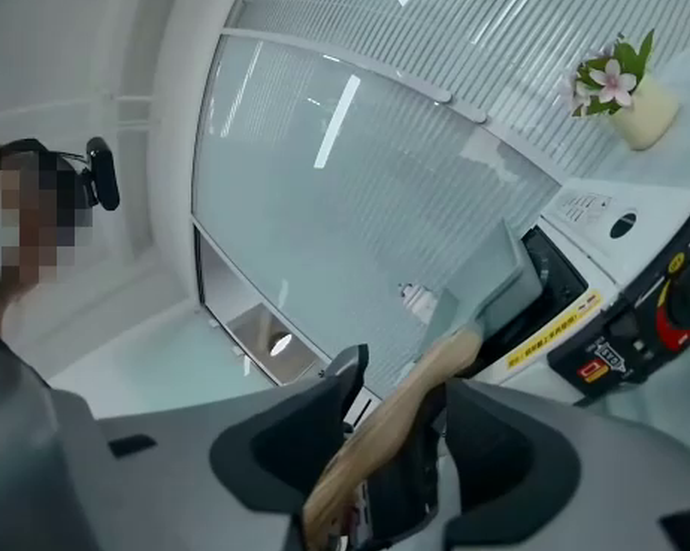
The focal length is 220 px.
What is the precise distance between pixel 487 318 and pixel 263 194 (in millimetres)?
963

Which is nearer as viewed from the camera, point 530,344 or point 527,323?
point 530,344

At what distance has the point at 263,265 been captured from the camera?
1.106 m

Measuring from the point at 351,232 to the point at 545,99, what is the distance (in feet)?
2.108

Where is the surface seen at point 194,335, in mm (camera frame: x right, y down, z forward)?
(-1329, 518, 1843)

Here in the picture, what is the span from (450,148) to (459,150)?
23 mm

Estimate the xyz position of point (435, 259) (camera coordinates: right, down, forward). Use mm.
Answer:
(255, -47, 602)

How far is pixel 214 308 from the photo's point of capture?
80.77 inches

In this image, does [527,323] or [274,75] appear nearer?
[527,323]

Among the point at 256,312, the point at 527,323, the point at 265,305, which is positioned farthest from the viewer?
the point at 256,312

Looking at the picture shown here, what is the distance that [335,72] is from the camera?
1.793 feet

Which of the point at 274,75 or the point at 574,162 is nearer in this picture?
the point at 574,162

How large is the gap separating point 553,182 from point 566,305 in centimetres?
45.9

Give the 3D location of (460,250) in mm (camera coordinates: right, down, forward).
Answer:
(309, -68, 550)

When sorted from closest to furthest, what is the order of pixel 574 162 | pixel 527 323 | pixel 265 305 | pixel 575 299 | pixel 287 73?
pixel 575 299 < pixel 527 323 < pixel 574 162 < pixel 287 73 < pixel 265 305

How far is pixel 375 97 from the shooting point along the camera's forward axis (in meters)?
0.514

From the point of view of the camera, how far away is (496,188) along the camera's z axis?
0.436 meters

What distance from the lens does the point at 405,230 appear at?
24.47 inches

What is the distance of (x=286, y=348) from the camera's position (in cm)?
201.5

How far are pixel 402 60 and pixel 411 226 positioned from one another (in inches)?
17.87

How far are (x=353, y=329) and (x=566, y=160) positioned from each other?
2.889 feet

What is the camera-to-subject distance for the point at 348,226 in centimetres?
73.1

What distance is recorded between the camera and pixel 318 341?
3.561 feet
